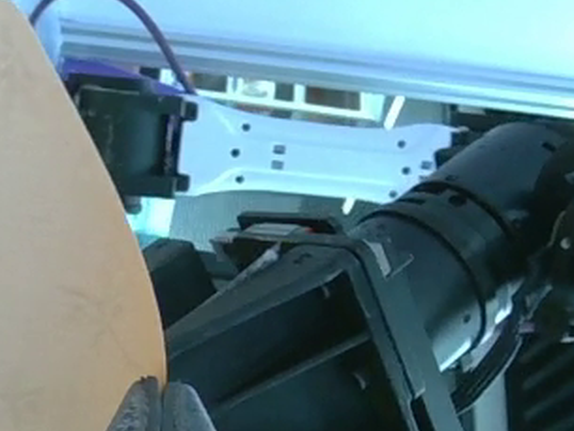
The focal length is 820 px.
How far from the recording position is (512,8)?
90.1 cm

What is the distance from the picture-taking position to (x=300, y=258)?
22.1 cm

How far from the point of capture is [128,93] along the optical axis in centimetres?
52.2

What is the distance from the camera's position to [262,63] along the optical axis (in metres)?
0.941

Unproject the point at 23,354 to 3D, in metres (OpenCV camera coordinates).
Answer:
(-0.051, 0.027, 0.152)

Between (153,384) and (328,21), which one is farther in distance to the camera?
(328,21)

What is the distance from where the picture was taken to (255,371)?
0.219 m

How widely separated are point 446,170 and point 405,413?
10.5cm

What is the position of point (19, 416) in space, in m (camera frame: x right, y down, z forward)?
(-0.052, 0.039, 0.152)

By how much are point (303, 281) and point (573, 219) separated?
10.7 cm

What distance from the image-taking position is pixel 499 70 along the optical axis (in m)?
0.979

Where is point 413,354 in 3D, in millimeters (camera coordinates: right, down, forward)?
(35, 40, 239)

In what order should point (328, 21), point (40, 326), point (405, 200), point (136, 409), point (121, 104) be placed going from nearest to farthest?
point (136, 409)
point (40, 326)
point (405, 200)
point (121, 104)
point (328, 21)

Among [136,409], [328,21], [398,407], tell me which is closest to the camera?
[136,409]

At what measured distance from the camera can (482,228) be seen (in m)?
0.281

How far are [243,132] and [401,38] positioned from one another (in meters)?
0.445

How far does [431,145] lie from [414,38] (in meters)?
0.387

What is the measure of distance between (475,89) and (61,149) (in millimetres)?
857

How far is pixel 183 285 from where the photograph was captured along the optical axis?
0.854 ft

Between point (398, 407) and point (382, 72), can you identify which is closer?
point (398, 407)

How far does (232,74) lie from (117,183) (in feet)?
1.454

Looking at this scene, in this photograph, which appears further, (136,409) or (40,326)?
(40,326)

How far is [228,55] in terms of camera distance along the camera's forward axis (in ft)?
3.072
